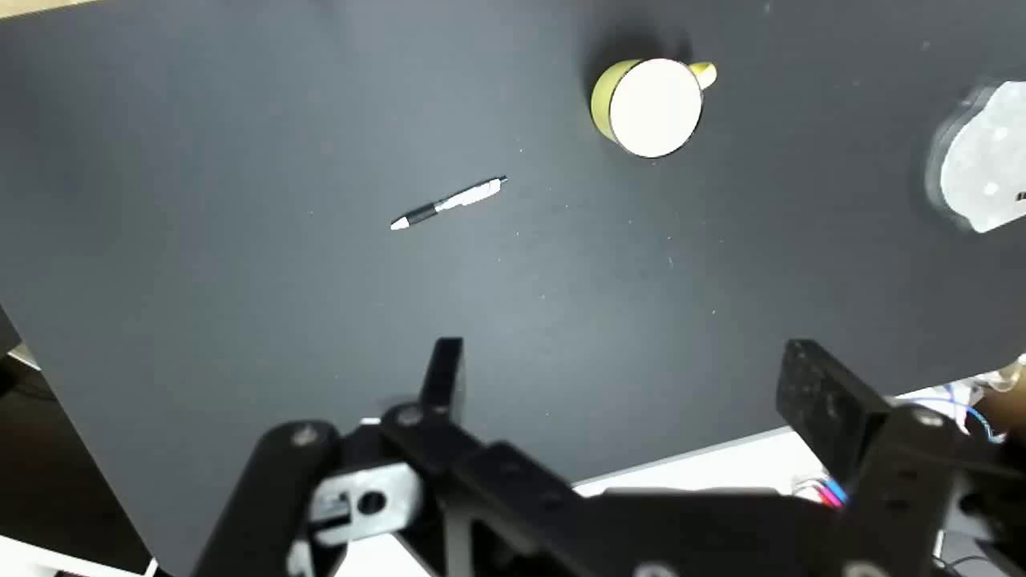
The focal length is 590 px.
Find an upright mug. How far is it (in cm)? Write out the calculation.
Position in the image: (653, 108)
Edges: (645, 157), (656, 58)
Size in the image = √((656 - 645)² + (157 - 58)²) = 100 px
Physical size ≈ 9.3 cm
Distance from the camera = focal length · physical size / size in the image = 590 · 9.3 / 100 = 54.9 cm
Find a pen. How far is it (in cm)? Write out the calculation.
Position in the image: (454, 199)
Edges: (389, 227), (504, 181)
Size in the image = √((504 - 389)² + (227 - 181)²) = 124 px
Physical size ≈ 14.1 cm
Distance from the camera = focal length · physical size / size in the image = 590 · 14.1 / 124 = 67.1 cm
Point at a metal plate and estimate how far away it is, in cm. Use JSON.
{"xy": [990, 161], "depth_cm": 75.5}
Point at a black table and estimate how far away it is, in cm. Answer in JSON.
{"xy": [241, 304], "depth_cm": 67.2}
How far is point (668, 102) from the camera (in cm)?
57.6
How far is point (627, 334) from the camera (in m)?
0.773
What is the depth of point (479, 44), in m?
0.610
